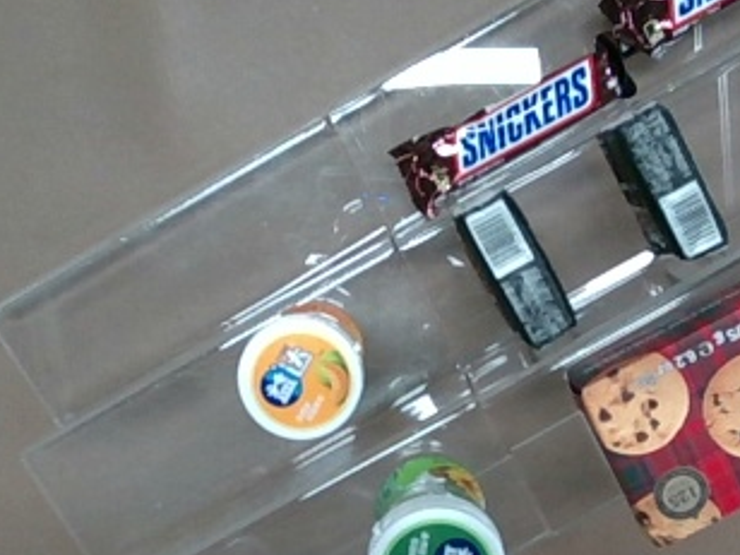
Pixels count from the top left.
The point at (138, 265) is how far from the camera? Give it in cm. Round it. Its depth is about 58 centimetres.
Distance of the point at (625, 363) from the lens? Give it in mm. Its depth is about 412 millimetres.
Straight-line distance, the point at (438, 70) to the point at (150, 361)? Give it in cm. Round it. About 24 centimetres, straight-line.
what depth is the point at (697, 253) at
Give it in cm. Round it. Around 43 centimetres.
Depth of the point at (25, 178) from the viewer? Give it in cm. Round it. 58 centimetres or so.
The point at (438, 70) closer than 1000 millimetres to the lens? Yes
